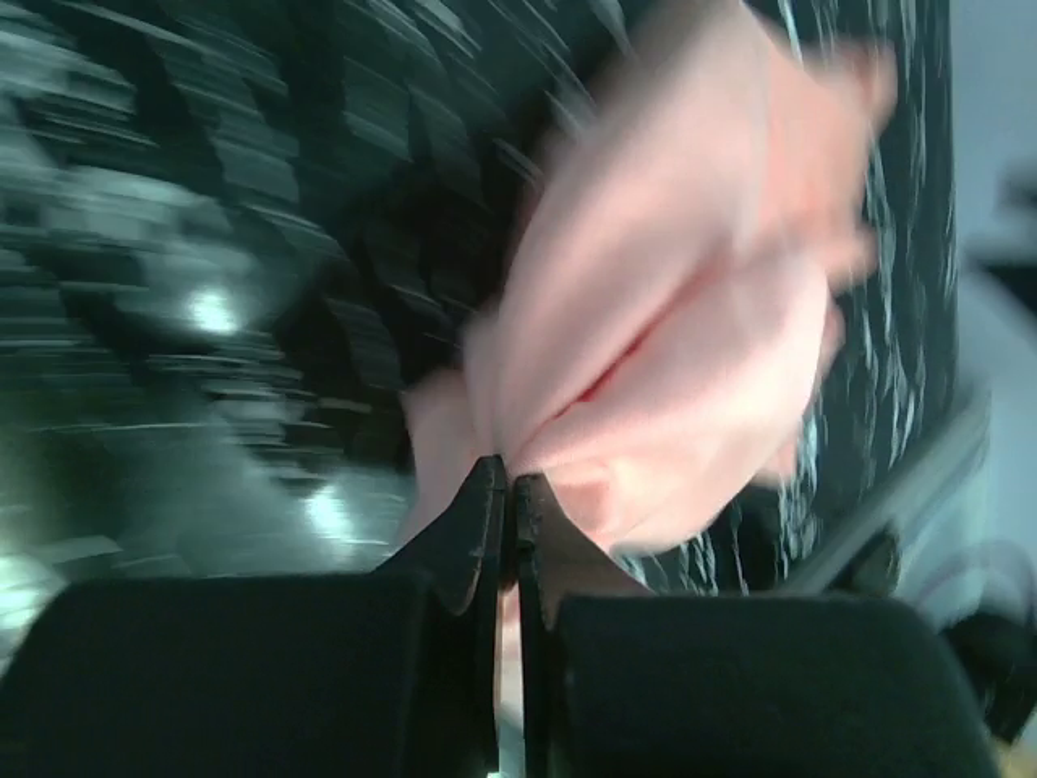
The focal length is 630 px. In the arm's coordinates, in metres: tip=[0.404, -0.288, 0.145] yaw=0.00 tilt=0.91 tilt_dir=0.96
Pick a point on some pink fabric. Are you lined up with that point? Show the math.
Pink fabric: pixel (710, 352)
Going straight down, the gripper lands at: (319, 397)
Gap right in the image ~ 0.070 m
Gap up in the image ~ 0.026 m
Image right, in the arm's axes = (cos(yaw), sin(yaw)) = (cos(0.00), sin(0.00)) = (1.000, 0.000)
Image up, in the arm's axes = (-sin(yaw), cos(yaw)) = (0.000, 1.000)
Move = gap right * image right + gap up * image up = 0.070 * (1.000, 0.000) + 0.026 * (0.000, 1.000) = (0.070, 0.026) m
Goal = tip + move = (0.404, -0.288) + (0.070, 0.026) = (0.474, -0.262) m
Distance to move = sqrt(0.070**2 + 0.026**2) = 0.075 m
Lined up (within 0.02 m)? 0.075 >= 0.02, so no
